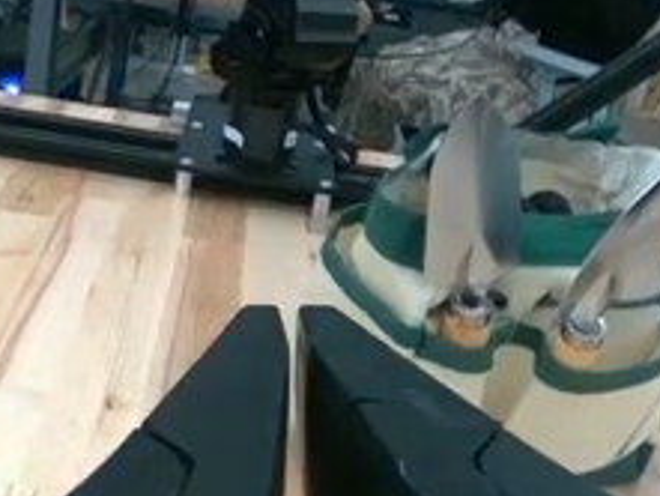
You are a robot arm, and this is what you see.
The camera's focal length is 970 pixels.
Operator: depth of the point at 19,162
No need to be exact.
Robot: Approx. 78 centimetres.
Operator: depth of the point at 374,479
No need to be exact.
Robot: Approx. 7 centimetres.
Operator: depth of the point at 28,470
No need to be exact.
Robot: Approx. 41 centimetres.
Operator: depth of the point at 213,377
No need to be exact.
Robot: Approx. 9 centimetres.
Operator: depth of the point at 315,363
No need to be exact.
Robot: Approx. 9 centimetres.
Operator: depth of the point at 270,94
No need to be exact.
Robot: Approx. 79 centimetres.
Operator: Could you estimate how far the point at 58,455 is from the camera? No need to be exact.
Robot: Approx. 43 centimetres.
